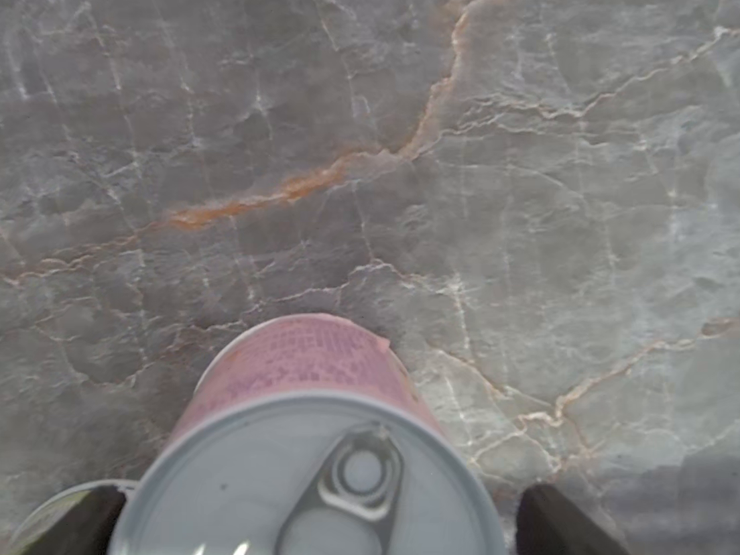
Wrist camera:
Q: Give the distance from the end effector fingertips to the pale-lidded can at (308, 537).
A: 0.5 in.
